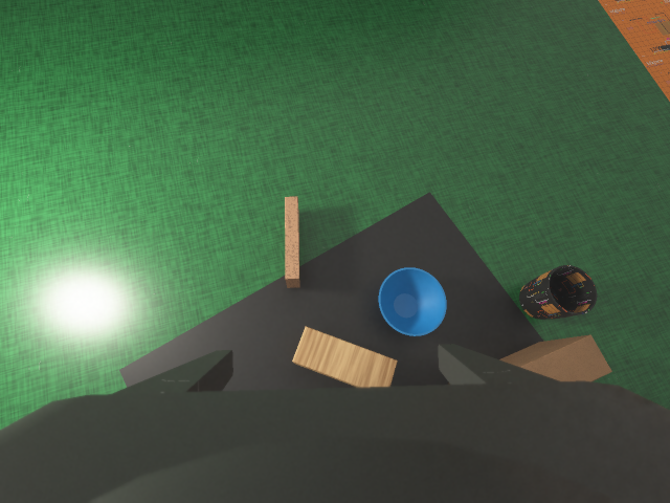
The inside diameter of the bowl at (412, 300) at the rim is 3.3 inches.
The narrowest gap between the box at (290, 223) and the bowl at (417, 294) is 4.1 inches.
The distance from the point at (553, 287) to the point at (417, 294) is 7.8 inches.
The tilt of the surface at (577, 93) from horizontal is 0°.
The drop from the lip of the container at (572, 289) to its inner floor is 2.6 inches.
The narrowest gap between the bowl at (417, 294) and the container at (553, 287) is 4.7 inches.
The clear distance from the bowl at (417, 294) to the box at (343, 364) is 1.5 inches.
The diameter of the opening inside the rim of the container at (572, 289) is 2.3 inches.
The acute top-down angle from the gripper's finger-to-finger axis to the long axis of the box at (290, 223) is 89°.
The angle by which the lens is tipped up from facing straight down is 19°.
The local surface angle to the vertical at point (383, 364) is 90°.
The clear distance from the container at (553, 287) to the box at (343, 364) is 8.4 inches.
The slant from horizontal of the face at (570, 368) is 0°.
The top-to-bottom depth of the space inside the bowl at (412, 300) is 1.4 inches.
